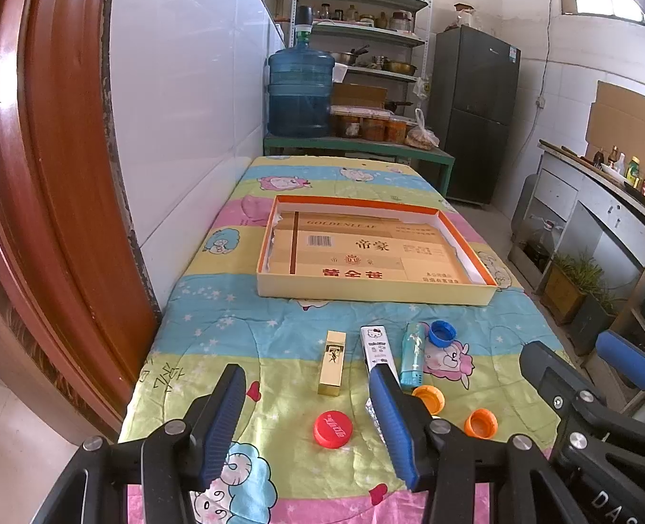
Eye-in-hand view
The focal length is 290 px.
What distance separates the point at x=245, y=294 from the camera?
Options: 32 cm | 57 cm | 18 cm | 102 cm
32 cm
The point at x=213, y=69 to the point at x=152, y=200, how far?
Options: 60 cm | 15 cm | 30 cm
30 cm
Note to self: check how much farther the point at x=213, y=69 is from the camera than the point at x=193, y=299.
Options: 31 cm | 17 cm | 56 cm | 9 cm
9 cm
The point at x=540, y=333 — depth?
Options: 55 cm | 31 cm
31 cm
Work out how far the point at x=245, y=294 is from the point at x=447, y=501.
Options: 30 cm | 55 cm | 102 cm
30 cm
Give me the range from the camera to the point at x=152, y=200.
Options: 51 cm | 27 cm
27 cm
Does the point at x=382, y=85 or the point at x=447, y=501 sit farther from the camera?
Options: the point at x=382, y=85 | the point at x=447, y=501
the point at x=382, y=85
